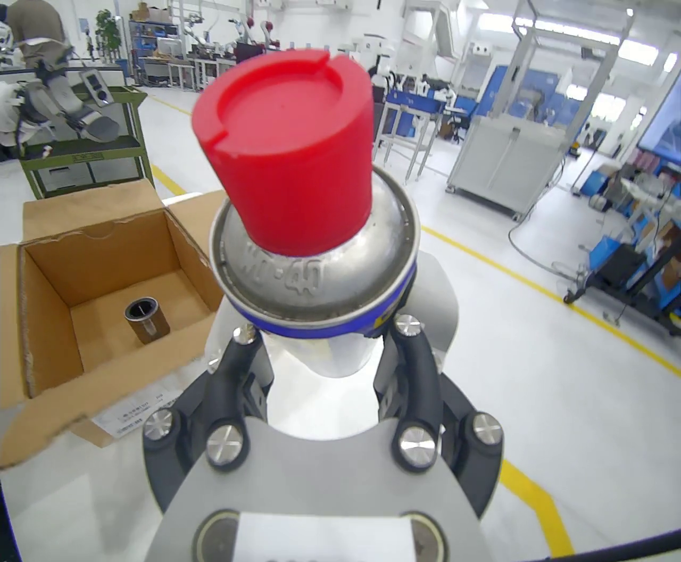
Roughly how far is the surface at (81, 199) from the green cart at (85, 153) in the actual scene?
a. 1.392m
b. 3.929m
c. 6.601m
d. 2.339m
a

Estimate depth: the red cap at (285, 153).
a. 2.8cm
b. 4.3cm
b

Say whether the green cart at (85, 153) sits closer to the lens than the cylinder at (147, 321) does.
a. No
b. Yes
a

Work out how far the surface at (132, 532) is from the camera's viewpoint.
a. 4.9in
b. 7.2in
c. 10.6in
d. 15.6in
c

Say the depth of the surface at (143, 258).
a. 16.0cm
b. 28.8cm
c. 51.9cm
c

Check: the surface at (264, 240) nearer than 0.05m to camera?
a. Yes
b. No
b

